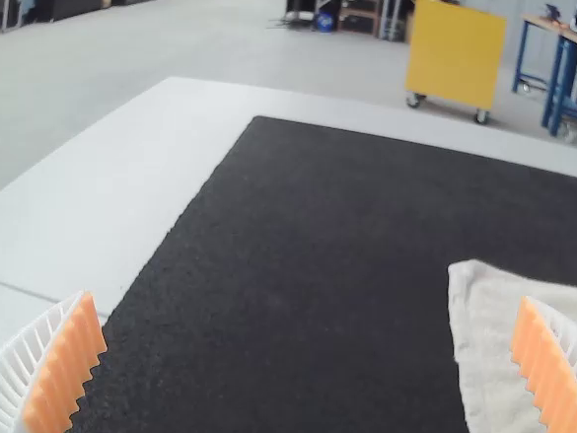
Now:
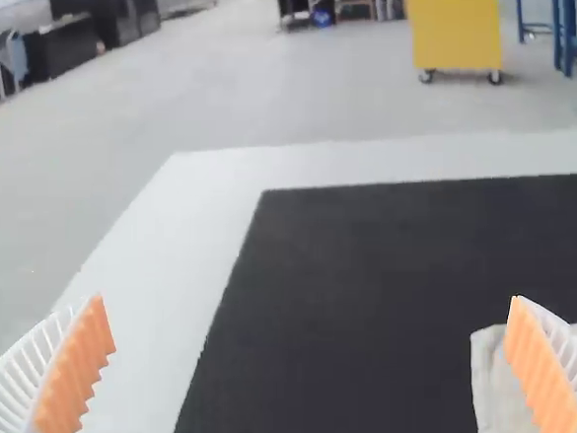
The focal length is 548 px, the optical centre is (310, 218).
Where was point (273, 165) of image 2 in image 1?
[268, 104]
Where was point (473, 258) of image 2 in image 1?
[454, 203]
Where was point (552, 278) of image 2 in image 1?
[530, 234]
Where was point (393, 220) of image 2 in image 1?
[378, 161]
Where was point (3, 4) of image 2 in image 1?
out of view
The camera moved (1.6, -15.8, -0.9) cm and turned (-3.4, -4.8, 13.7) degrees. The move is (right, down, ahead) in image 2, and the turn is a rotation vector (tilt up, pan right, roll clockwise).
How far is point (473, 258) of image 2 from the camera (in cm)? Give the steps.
Match in image 1: (454, 203)
Lens distortion: too large to triangulate
Estimated depth ≈ 65.7 cm
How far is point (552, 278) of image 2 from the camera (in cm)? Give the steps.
Match in image 1: (530, 234)
Lens distortion: too large to triangulate
Estimated depth ≈ 59.6 cm
